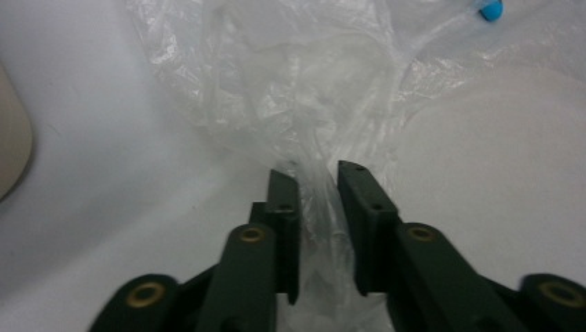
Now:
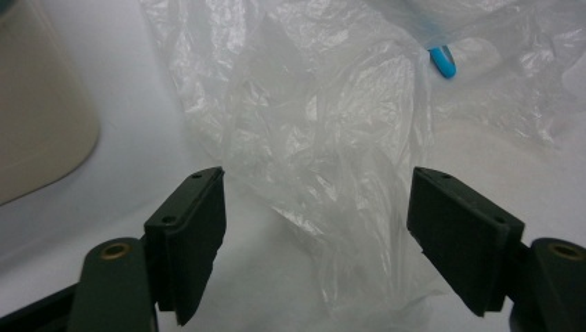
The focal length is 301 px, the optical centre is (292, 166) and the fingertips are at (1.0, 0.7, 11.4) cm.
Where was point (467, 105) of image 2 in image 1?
[522, 47]
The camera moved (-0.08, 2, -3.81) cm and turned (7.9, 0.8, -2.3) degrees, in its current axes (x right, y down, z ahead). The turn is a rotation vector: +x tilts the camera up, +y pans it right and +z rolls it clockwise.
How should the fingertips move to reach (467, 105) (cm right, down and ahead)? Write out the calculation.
Match in image 1: (522, 47)
Lens distortion: small
Corrected for the turn = (522, 47) rotated by (-7.9, -0.8, 2.3) degrees = (510, 102)
Shift in x = 510 - 467 = 43 px
Pixels from centre = 510 - 292 = 218 px
Depth = (focal length * move right - pixels from centre * move ahead) / shift = (301 * (-0.08) - 218 * (-3.81)) / 43 = (-24.08 - (-830.58)) / 43 = 806.5 / 43 = 18.8 cm
Right of the camera = (x - centre x) * depth / focal length = (467 - 292) * 18.8 / 301 = 10.9 cm
Down from the camera = (y - centre y) * depth / focal length = (105 - 166) * 18.8 / 301 = -3.8 cm
From the fingertips = (right, down, depth) - fingertips = (10.9, -3.8, 18.8) - (1.0, 0.7, 11.4) = (9.9, -4.5, 7.4) cm
Would closing now pinch that exact spot? no
